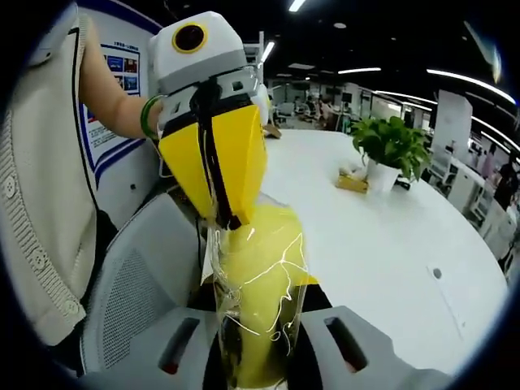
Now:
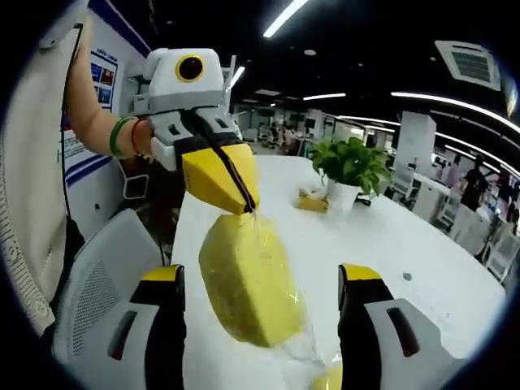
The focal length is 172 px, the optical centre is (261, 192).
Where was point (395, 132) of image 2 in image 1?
[432, 110]
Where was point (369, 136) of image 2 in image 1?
[406, 113]
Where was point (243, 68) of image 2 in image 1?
[273, 43]
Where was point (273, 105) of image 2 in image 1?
[308, 79]
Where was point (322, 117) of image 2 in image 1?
[358, 91]
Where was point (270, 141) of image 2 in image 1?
[308, 115]
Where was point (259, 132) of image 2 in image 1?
[296, 105]
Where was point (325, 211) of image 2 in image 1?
[365, 192]
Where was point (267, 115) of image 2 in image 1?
[303, 89]
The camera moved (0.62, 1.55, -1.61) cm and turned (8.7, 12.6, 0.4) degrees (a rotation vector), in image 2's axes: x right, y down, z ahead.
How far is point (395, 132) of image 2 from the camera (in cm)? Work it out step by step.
Same point in image 1: (432, 110)
Lens distortion: too large to triangulate
Depth ≈ 369.2 cm
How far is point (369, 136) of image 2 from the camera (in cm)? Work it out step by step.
Same point in image 1: (406, 113)
Lens distortion: too large to triangulate
Depth ≈ 447.0 cm
